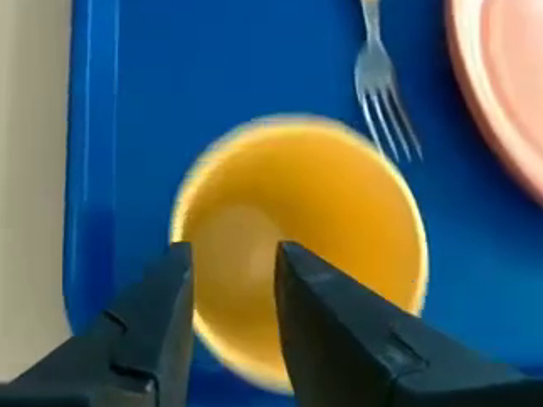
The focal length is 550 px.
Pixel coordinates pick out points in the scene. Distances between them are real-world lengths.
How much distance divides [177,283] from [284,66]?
0.238 metres

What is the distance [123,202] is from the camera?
10.72 inches

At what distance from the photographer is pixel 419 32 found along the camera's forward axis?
0.327 meters

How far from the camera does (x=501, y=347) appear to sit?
31.2 cm

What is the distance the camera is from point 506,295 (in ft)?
1.040

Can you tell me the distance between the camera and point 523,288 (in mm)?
320

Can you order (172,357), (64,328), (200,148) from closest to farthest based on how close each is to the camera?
(172,357) < (64,328) < (200,148)

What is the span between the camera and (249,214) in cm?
21.3

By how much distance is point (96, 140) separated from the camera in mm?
269

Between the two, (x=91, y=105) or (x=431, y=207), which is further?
(x=431, y=207)

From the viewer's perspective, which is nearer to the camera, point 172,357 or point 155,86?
point 172,357

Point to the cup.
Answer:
(298,243)

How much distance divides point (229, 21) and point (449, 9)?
0.378ft

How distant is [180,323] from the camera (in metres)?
0.078

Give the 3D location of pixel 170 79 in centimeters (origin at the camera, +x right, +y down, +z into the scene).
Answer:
(-5.4, -6.5, 28.5)

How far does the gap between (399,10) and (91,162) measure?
195 millimetres

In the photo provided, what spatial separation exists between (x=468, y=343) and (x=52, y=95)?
25.3 cm

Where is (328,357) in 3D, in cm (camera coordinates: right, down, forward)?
(0.8, 2.2, 8.2)
